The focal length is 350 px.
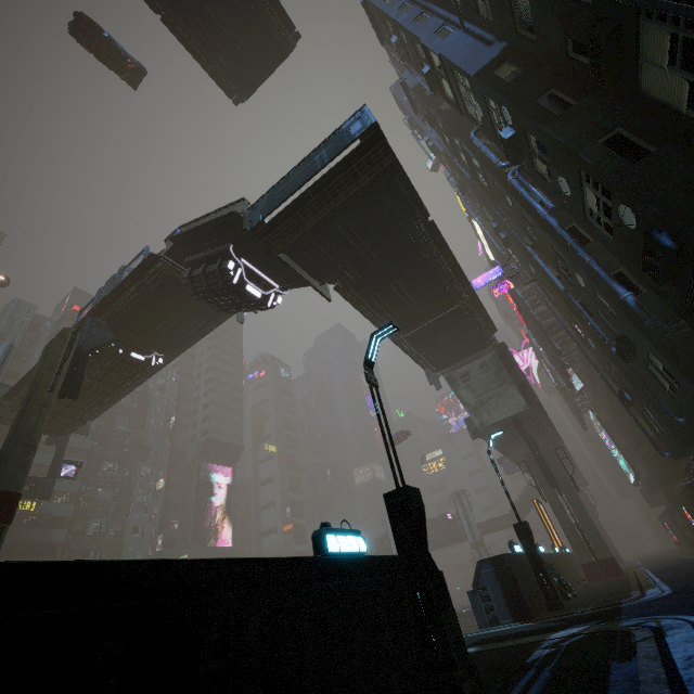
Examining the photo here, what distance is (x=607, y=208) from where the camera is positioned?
367 inches

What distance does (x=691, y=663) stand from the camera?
421 centimetres

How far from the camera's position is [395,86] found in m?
41.2

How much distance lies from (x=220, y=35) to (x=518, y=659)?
29743 millimetres

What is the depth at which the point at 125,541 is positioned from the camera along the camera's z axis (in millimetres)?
50656

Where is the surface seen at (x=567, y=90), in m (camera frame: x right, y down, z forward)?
(6.31, -7.34, 9.93)

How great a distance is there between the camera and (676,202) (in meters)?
7.05

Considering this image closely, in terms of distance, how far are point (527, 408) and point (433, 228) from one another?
1789 centimetres

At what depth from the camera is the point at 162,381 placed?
227 ft

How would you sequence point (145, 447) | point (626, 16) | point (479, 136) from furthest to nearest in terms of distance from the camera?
point (145, 447), point (479, 136), point (626, 16)

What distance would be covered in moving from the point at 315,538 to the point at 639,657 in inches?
187

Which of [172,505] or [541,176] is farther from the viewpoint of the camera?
[172,505]

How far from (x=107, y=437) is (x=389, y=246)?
59874mm

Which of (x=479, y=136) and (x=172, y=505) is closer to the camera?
(x=479, y=136)

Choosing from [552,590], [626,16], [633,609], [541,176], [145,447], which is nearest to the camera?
[626,16]

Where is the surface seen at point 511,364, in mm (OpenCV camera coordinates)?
(12265, 1336, 25906)

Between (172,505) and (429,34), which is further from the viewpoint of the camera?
(172,505)

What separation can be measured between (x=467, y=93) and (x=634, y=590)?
68.2 feet

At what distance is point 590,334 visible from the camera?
705 inches

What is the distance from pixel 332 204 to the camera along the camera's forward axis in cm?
1317

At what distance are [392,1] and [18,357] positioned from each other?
63336mm

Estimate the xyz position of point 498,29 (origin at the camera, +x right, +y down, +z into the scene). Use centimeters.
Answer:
(550, -1154, 1262)

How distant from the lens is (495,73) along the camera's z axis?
12.3m
